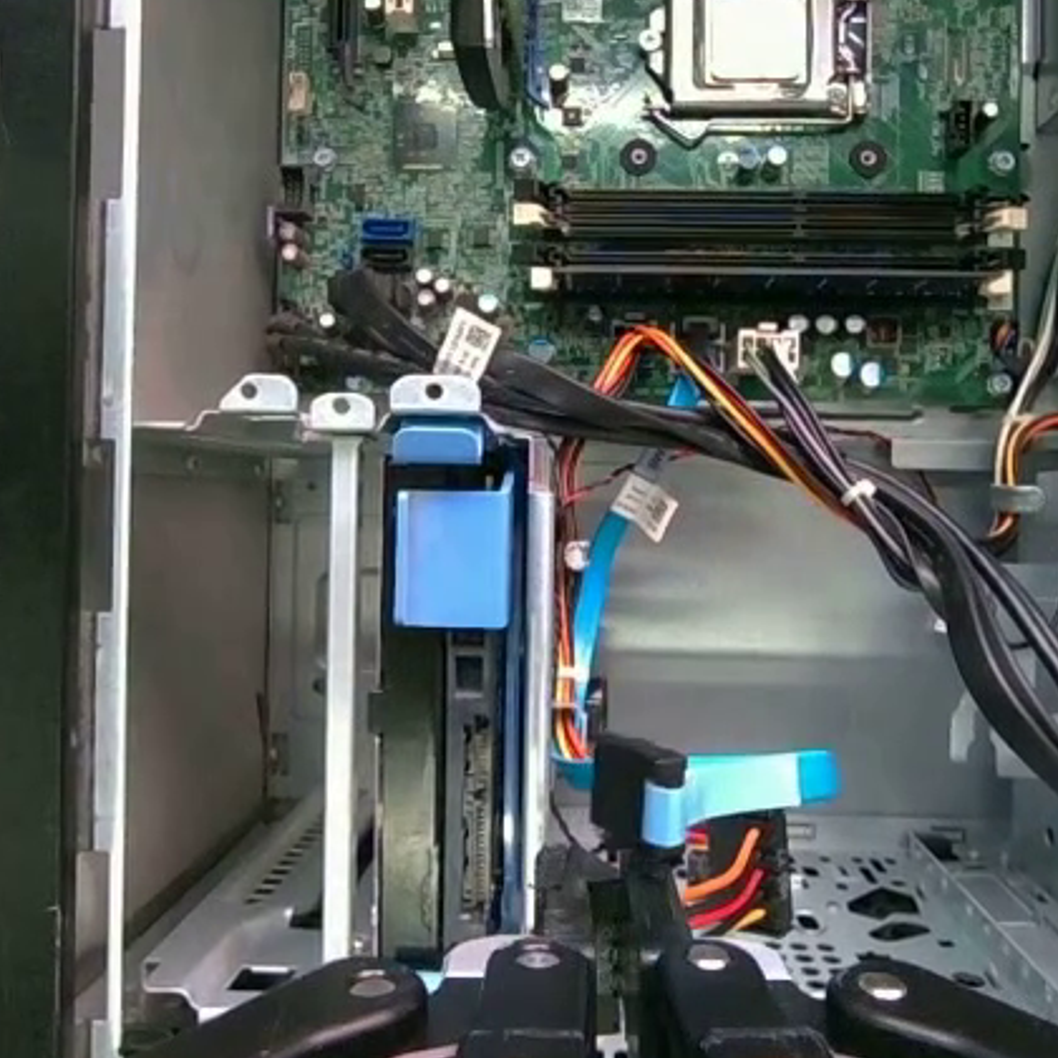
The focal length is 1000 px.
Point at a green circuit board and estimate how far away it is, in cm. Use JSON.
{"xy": [389, 139], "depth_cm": 33.1}
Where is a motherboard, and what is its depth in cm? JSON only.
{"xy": [585, 109], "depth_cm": 32.9}
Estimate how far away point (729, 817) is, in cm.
19.2
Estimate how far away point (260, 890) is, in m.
0.24
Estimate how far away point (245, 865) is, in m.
0.26
